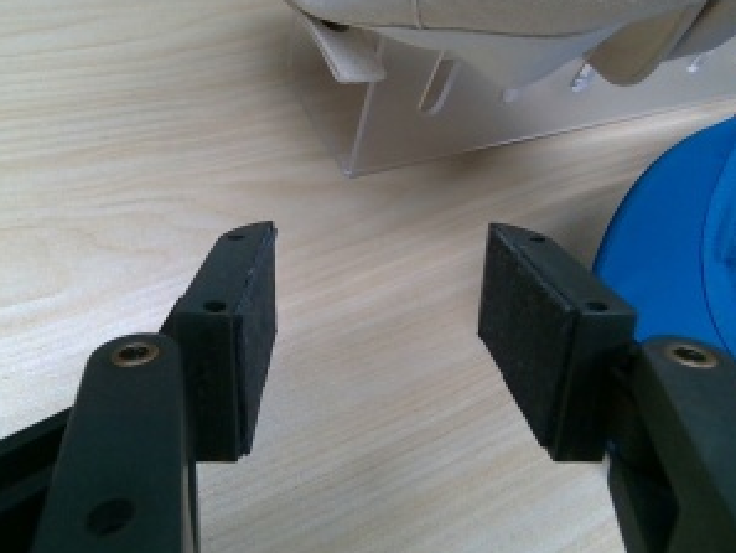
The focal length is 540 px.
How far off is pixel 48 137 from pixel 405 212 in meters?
0.137

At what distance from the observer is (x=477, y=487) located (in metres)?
0.155

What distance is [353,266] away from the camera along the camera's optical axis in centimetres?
18.9

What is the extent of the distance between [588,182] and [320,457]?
0.173 metres

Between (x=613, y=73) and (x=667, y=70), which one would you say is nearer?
(x=613, y=73)

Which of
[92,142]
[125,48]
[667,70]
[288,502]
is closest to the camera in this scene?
[288,502]

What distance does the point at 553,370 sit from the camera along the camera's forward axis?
84mm

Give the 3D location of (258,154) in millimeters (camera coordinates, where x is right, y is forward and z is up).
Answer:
(-43, 211, 48)

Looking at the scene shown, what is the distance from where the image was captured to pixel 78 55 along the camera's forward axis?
8.75 inches

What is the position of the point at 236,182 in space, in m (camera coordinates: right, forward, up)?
(-0.050, 0.200, 0.035)

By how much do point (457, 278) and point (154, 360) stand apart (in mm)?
141

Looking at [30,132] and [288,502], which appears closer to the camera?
[288,502]

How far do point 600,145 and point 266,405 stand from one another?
20.5cm

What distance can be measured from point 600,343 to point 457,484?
0.089 m

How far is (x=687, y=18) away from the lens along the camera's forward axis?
0.149m

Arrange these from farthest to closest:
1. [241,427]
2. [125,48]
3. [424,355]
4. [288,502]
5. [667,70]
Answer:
[667,70]
[125,48]
[424,355]
[288,502]
[241,427]

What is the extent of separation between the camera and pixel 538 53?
131mm

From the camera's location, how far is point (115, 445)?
2.20 inches

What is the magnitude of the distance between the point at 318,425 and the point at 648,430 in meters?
0.100

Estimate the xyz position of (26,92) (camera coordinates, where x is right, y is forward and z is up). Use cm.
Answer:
(-13.5, 20.4, 7.2)

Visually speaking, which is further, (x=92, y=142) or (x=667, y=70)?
(x=667, y=70)

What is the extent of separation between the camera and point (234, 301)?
0.080 meters

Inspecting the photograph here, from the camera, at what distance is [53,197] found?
17.9 cm
